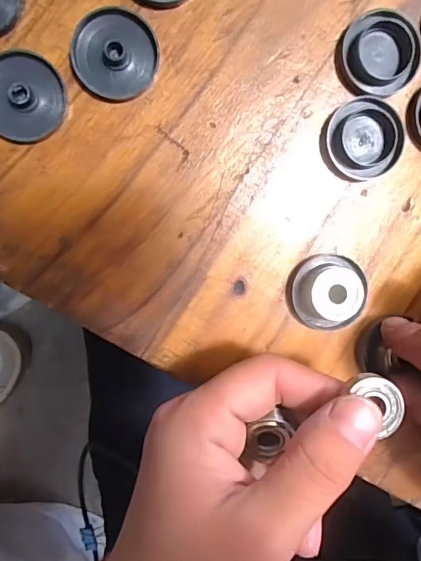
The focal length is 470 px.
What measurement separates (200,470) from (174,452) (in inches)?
0.41

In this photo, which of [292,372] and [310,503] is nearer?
[310,503]

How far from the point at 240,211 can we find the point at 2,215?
0.315ft

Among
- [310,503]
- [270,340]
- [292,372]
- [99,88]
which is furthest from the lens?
[270,340]

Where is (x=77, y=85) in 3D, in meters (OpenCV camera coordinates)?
(-0.052, -0.076, 0.187)

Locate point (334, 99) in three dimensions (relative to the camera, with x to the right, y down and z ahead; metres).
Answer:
(0.052, -0.076, 0.197)

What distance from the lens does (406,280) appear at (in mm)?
209

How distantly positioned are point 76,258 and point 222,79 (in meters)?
0.09

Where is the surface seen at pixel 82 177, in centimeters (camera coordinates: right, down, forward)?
(-5.2, -4.2, 19.1)

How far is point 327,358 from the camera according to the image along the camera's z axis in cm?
20.9

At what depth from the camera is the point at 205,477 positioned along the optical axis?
15.0 centimetres

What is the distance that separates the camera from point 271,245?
203 millimetres

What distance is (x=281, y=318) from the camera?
0.20 m

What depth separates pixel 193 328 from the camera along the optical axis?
0.20 m

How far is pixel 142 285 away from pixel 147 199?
1.41 inches

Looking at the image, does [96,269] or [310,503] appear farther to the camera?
[96,269]

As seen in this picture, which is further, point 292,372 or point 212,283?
point 212,283

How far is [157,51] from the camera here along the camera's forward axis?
7.36 inches

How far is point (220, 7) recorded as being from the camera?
0.19m

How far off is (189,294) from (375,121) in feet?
0.35

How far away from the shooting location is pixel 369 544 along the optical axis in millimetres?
303

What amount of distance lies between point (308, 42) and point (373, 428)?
0.15 m

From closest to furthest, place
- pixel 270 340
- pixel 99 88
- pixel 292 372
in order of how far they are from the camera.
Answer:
1. pixel 292 372
2. pixel 99 88
3. pixel 270 340
